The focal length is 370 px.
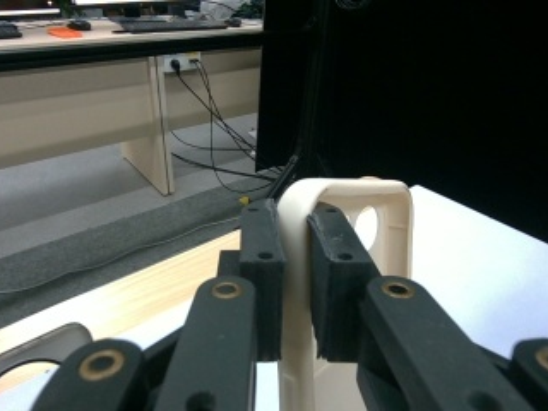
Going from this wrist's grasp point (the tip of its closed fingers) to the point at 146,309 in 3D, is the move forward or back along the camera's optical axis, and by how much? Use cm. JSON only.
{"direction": "forward", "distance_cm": 30.4}

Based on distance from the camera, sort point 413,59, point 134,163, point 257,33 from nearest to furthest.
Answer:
1. point 413,59
2. point 257,33
3. point 134,163

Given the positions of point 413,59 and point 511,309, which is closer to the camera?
point 511,309

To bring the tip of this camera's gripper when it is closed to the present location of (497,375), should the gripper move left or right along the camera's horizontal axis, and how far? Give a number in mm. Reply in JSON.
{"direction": "right", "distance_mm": 25}

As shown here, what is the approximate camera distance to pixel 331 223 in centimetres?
9.2

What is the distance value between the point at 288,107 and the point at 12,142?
3.410 ft

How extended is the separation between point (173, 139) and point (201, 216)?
82.9cm

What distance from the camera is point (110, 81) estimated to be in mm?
1388

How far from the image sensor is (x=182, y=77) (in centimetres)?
154.4

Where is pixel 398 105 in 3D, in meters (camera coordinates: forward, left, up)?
(1.211, -0.399, 0.323)

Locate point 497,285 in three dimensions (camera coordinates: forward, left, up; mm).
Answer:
(454, -267, -95)

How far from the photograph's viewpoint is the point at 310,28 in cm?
133.0

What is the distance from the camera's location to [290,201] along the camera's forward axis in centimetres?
10.1

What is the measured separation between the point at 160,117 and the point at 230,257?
161.0 centimetres

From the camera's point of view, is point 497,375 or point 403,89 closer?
point 497,375

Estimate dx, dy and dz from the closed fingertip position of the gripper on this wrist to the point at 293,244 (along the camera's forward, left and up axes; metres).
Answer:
(-0.017, 0.000, -0.003)

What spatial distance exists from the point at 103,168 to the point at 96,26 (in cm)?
78.7

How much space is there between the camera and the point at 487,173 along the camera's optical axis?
1049 mm

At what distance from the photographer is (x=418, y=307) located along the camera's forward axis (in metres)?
0.066

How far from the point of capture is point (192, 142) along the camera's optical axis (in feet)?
7.497

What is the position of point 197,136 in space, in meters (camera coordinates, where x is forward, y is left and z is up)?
(2.338, 0.487, 0.441)

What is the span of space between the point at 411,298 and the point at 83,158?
7.656 feet

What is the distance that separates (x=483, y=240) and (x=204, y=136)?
2.024 meters

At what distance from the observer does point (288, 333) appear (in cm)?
9.5

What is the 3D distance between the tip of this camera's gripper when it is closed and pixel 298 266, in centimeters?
2.1

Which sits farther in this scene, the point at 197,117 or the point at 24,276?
the point at 197,117

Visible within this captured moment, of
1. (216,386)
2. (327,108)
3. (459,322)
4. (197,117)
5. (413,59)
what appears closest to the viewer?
(216,386)
